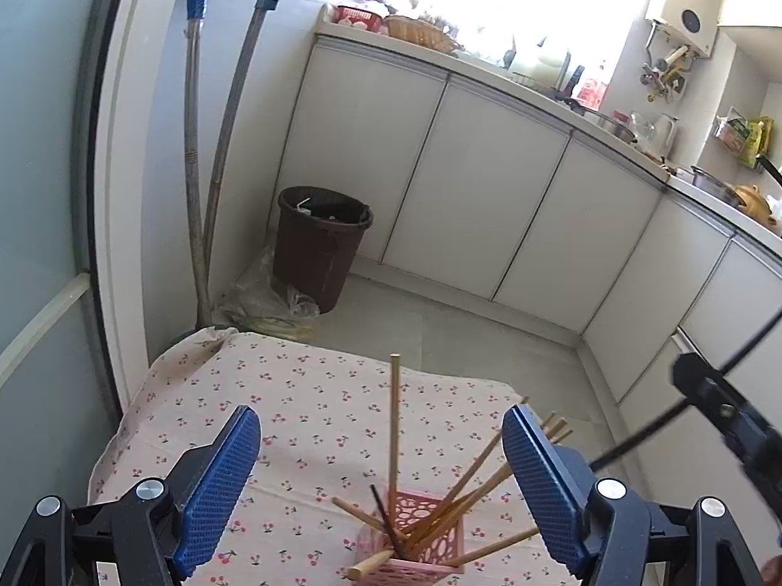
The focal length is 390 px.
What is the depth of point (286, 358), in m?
0.552
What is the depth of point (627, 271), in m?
1.167
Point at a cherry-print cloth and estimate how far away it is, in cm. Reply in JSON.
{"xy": [287, 524], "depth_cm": 35.0}
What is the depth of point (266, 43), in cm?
65.8
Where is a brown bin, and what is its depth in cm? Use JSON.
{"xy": [315, 247], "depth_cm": 95.7}
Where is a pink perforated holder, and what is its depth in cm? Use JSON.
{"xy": [409, 578], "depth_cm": 29.0}
